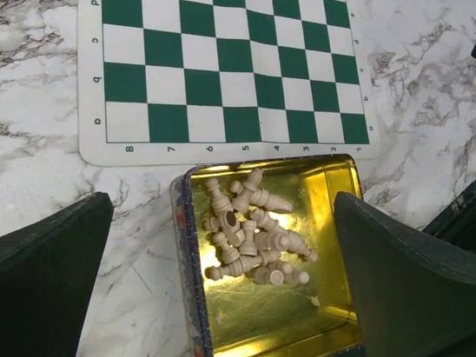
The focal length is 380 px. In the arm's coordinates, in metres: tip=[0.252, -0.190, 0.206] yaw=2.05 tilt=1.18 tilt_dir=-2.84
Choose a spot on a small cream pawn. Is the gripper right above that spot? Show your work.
Small cream pawn: at (240, 202)
Spot straight below the gripper: (138, 231)
Gap right in the picture ≈ 0.085 m
Gap up in the picture ≈ 0.027 m
Picture right, in the arm's axes = (cos(yaw), sin(yaw)) = (cos(2.05), sin(2.05)) = (-0.461, 0.887)
Picture up, in the arm's axes = (-sin(yaw), cos(yaw)) = (-0.887, -0.461)
Move = gap right × picture right + gap up × picture up = 0.085 × (-0.461, 0.887) + 0.027 × (-0.887, -0.461) = (-0.063, 0.063) m
Target = tip + move = (0.252, -0.190) + (-0.063, 0.063) = (0.189, -0.127) m
Length of the move = √((-0.063)² + 0.063²) = 0.089 m
Lined up (within 0.02 m)? 0.089 ≥ 0.02, so no
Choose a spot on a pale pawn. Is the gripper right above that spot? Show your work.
Pale pawn: at (265, 200)
Spot straight below the gripper: (138, 231)
Gap right in the picture ≈ 0.111 m
Gap up in the picture ≈ 0.030 m
Picture right, in the arm's axes = (cos(yaw), sin(yaw)) = (cos(2.05), sin(2.05)) = (-0.461, 0.887)
Picture up, in the arm's axes = (-sin(yaw), cos(yaw)) = (-0.887, -0.461)
Move = gap right × picture right + gap up × picture up = 0.111 × (-0.461, 0.887) + 0.030 × (-0.887, -0.461) = (-0.078, 0.085) m
Target = tip + move = (0.252, -0.190) + (-0.078, 0.085) = (0.174, -0.105) m
Length of the move = √((-0.078)² + 0.085²) = 0.115 m
Lined up (within 0.02 m)? 0.115 ≥ 0.02, so no
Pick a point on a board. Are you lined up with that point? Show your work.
Board: at (224, 69)
Spot straight below the gripper: (138, 231)
Gap right in the picture ≈ 0.073 m
Gap up in the picture ≈ 0.163 m
Picture right, in the arm's axes = (cos(yaw), sin(yaw)) = (cos(2.05), sin(2.05)) = (-0.461, 0.887)
Picture up, in the arm's axes = (-sin(yaw), cos(yaw)) = (-0.887, -0.461)
Move = gap right × picture right + gap up × picture up = 0.073 × (-0.461, 0.887) + 0.163 × (-0.887, -0.461) = (-0.178, -0.010) m
Target = tip + move = (0.252, -0.190) + (-0.178, -0.010) = (0.074, -0.200) m
Length of the move = √((-0.178)² + (-0.010)²) = 0.178 m
Lined up (within 0.02 m)? 0.178 ≥ 0.02, so no
